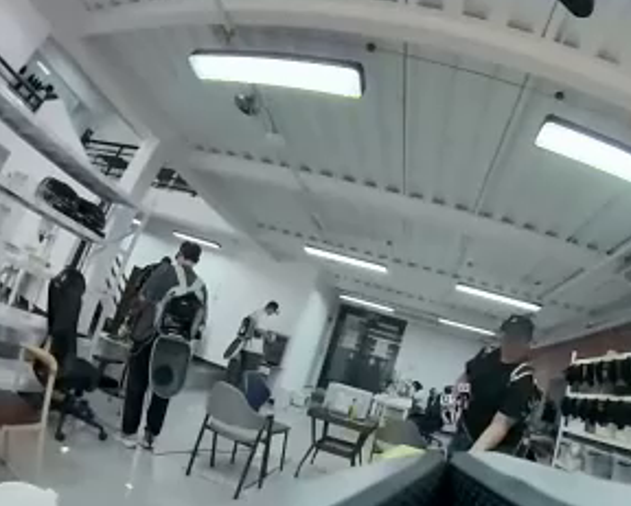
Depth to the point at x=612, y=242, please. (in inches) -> Its depth is about 92.5 inches.
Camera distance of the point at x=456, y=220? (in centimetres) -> Its depth is about 313.5 centimetres.
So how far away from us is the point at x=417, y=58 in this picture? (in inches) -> Around 70.2 inches.
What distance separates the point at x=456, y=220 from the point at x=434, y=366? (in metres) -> It's about 2.396 metres.
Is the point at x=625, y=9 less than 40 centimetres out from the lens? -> no
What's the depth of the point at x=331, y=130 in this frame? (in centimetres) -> It's about 284.2 centimetres away.
